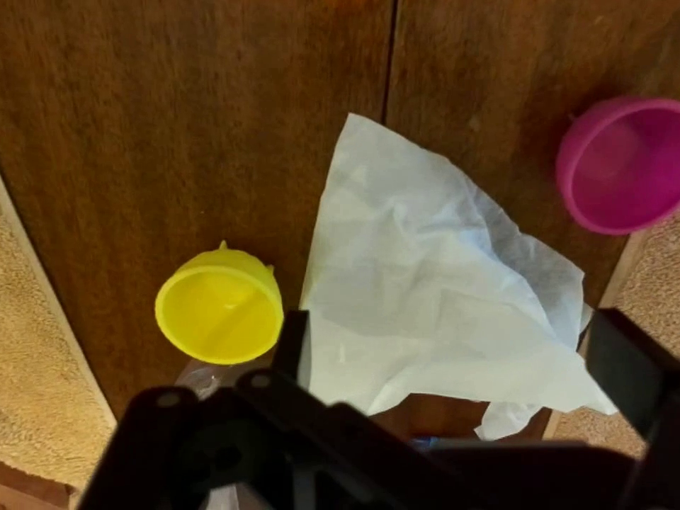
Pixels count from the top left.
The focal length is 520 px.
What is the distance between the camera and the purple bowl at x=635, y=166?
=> I'd say 0.235 meters.
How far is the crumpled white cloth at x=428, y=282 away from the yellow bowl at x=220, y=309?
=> Roughly 0.107 meters.
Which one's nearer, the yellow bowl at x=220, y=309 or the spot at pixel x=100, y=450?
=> The yellow bowl at x=220, y=309, it seems.
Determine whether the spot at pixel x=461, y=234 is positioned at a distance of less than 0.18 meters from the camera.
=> No
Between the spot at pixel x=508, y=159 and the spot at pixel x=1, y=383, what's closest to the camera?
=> Looks like the spot at pixel x=508, y=159.
